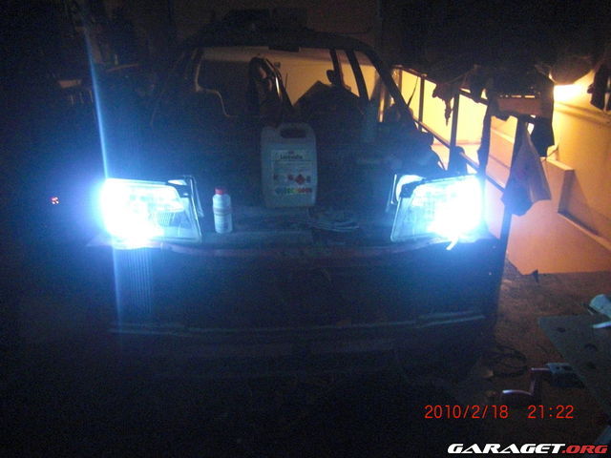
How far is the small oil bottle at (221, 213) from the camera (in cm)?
165.0
